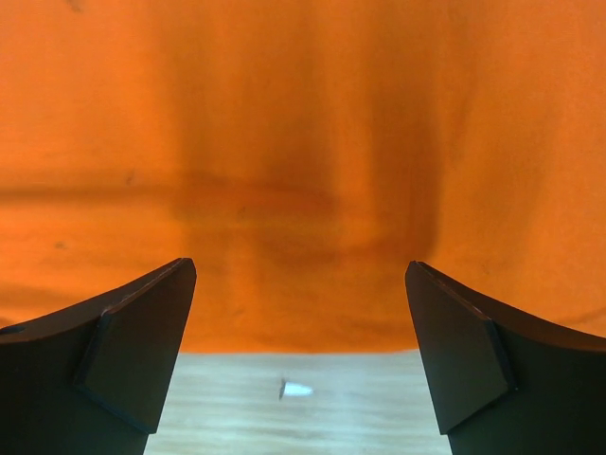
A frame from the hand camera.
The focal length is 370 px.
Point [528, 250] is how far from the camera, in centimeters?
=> Approximately 15.2 centimeters.
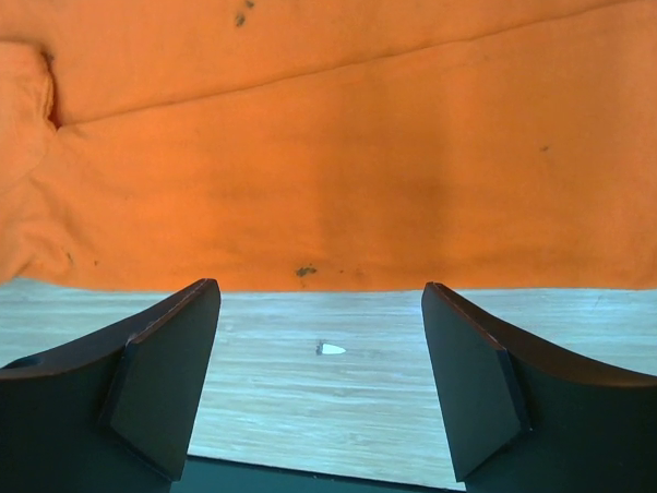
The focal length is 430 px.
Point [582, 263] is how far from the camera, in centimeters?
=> Approximately 21.3 centimeters.
